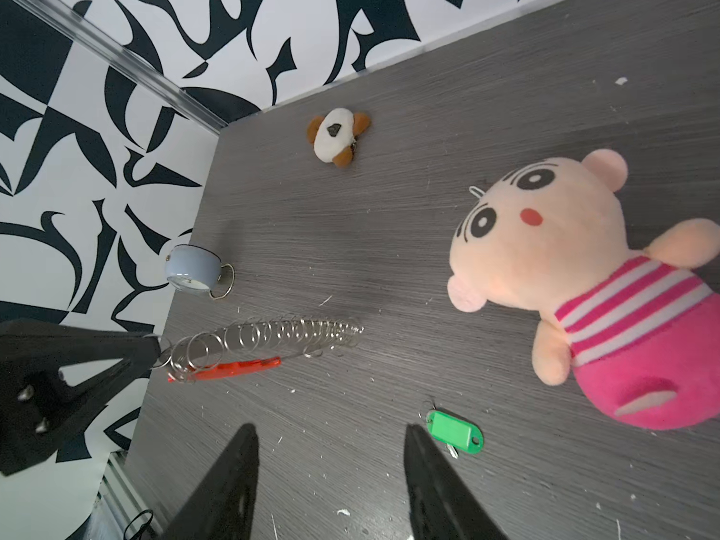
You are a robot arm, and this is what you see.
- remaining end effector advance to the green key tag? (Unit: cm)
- 13.0 centimeters.
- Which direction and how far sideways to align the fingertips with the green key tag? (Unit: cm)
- Right: 10.9 centimeters.
